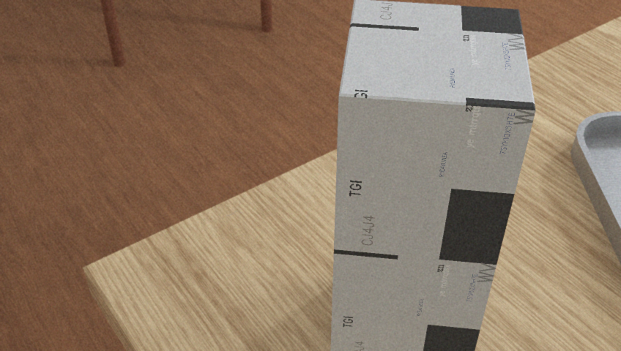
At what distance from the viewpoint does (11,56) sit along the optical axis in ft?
5.946

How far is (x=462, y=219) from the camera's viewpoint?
30.9 cm

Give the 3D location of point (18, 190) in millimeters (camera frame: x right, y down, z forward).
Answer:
(-570, 29, 1462)

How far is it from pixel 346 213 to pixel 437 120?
62 millimetres

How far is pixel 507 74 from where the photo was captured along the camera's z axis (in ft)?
0.931

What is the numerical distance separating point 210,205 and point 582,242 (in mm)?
1023

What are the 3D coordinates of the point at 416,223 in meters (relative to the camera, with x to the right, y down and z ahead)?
(0.044, 0.020, 0.314)

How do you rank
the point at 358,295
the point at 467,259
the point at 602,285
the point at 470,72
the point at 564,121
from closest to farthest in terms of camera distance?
the point at 470,72 < the point at 467,259 < the point at 358,295 < the point at 602,285 < the point at 564,121

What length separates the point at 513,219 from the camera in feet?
1.610

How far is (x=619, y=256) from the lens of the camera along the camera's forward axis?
463 millimetres

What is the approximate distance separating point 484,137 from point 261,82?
4.845 ft

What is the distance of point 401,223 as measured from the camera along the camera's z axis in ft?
1.032

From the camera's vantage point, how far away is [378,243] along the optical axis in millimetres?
325

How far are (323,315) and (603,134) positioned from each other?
265mm

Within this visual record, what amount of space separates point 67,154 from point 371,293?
1.310 metres

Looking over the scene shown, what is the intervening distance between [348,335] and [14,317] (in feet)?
3.324

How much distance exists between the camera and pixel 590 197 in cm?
50.3

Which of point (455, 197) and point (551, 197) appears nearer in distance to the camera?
point (455, 197)

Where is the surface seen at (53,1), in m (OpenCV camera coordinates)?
(-0.691, -0.470, 2.013)

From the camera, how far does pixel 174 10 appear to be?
6.484ft

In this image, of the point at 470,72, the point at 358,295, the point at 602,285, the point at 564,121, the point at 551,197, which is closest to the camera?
the point at 470,72

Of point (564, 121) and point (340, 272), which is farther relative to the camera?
point (564, 121)
